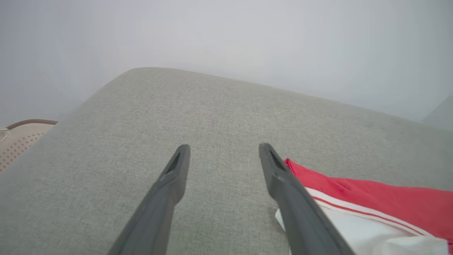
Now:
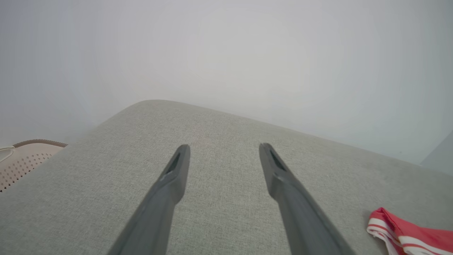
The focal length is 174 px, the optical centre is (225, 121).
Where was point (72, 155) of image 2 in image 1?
[62, 132]
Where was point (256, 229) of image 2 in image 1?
[256, 193]
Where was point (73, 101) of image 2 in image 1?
[60, 76]
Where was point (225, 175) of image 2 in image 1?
[223, 142]
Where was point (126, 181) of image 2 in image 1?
[122, 154]
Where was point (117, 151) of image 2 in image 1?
[109, 125]
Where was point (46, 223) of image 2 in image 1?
[45, 202]
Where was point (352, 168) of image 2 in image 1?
[354, 128]
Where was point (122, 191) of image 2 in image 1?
[118, 165]
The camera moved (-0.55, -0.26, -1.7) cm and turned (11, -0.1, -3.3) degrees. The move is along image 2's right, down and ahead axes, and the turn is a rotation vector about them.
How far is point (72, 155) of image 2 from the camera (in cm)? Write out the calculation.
In image 1: (62, 132)
Lens distortion: too large to triangulate
Depth ≈ 25.0 cm
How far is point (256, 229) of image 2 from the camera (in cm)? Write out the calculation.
In image 1: (256, 193)
Lens distortion: small
With the camera's turn undone = (256, 193) rotated by (-11, 0.1, 3.3) degrees = (254, 238)
Shift in y = 238 - 229 = 9 px, too small to triangulate
Depth ≈ 19.7 cm
